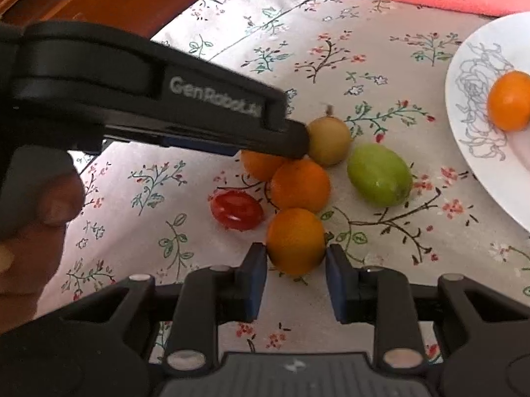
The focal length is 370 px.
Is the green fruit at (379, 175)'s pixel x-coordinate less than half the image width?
no
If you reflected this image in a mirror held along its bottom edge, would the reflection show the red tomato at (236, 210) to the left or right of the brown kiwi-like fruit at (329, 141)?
left
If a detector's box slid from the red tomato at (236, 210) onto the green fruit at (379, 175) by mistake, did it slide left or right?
right
